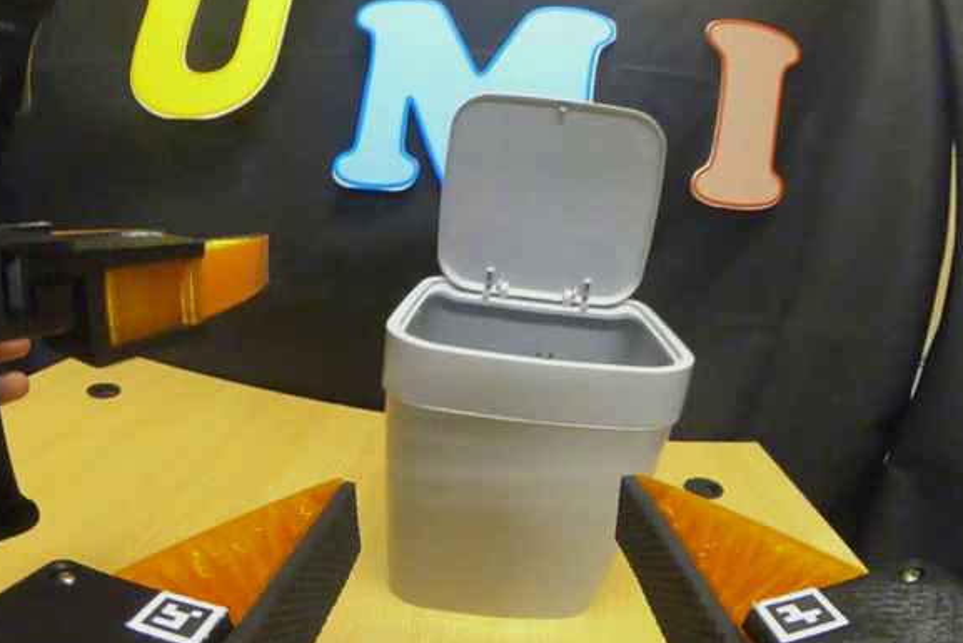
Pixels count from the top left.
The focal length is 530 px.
how wide the lid at x=553, y=159 is? Measure in mm.
=> 189 mm
